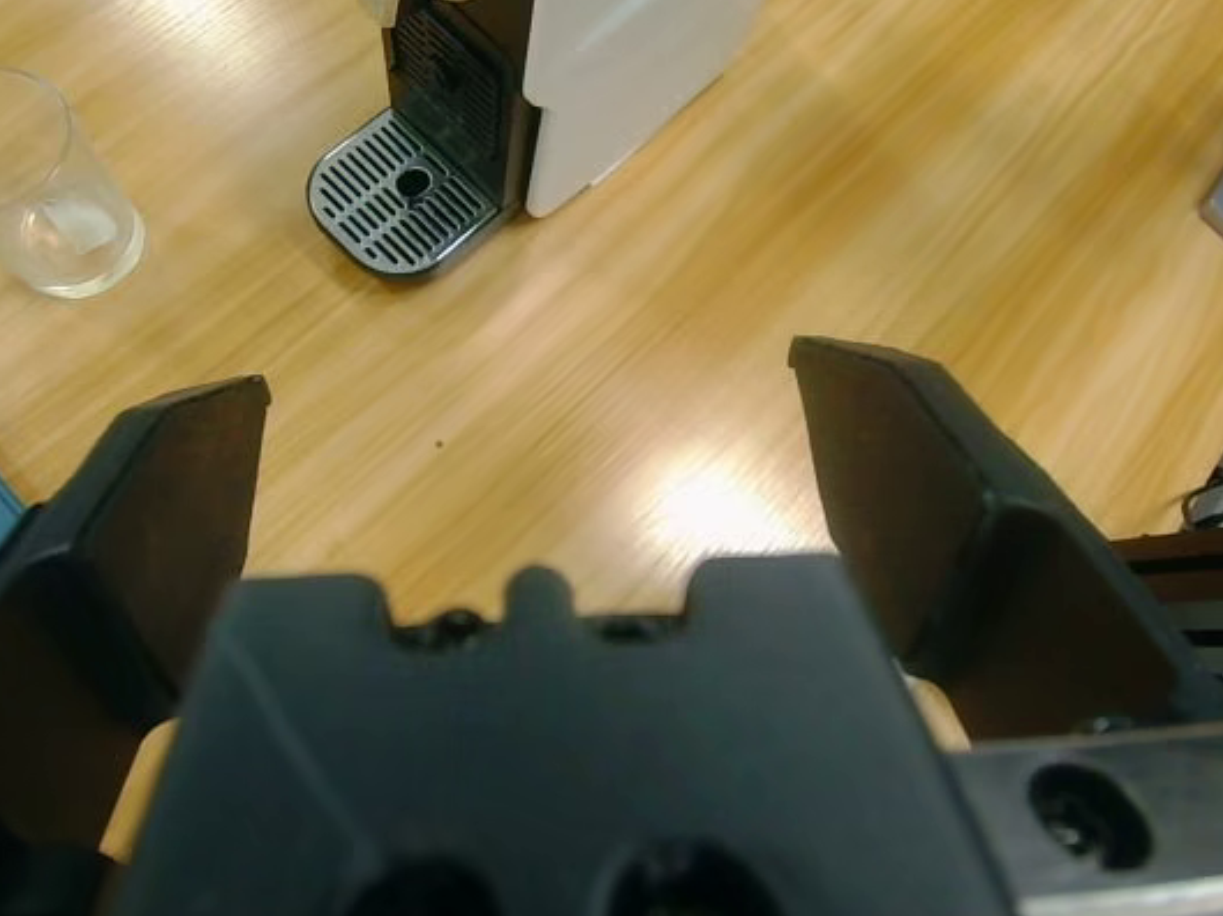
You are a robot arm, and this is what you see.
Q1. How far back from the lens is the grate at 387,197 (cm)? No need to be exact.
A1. Looking through the camera, the grate at 387,197 is about 36 cm away.

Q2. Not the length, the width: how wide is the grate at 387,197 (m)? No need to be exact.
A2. From the image, the width of the grate at 387,197 is estimated at 0.08 m.

